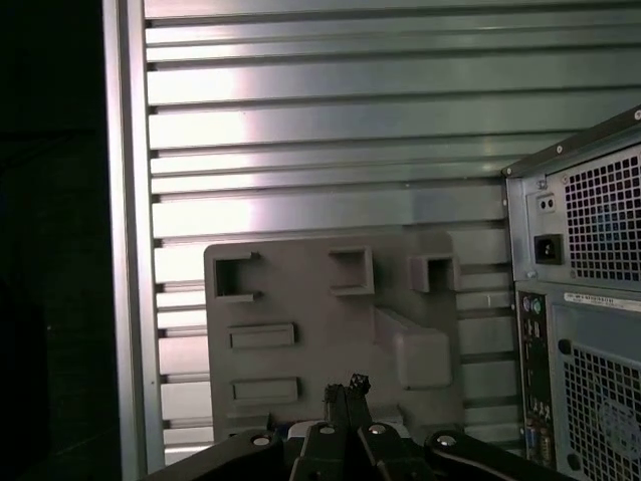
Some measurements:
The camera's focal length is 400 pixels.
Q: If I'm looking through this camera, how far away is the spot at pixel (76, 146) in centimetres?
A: 113.9 centimeters
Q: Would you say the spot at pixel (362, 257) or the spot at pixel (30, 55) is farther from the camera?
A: The spot at pixel (30, 55)
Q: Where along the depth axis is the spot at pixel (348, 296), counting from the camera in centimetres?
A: 34.5 centimeters
